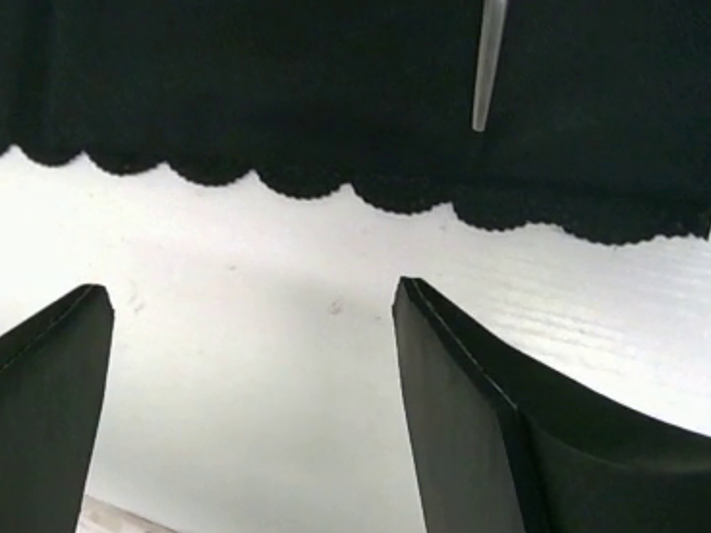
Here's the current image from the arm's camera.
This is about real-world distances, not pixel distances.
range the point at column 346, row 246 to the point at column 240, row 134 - 5.4 cm
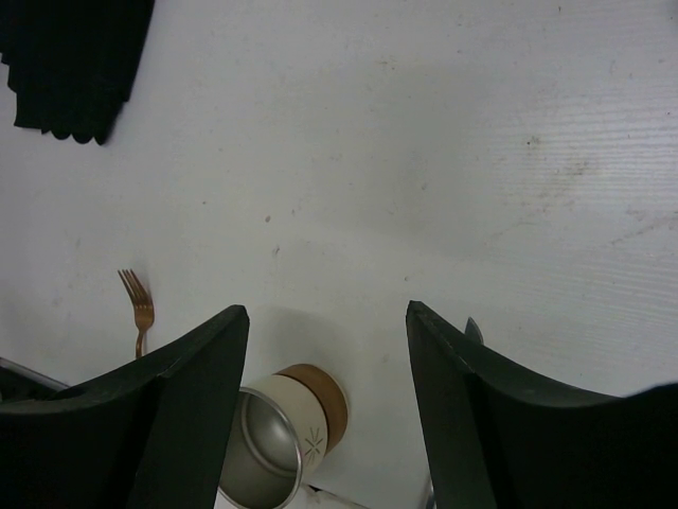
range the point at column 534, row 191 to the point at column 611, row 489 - 23.9 cm
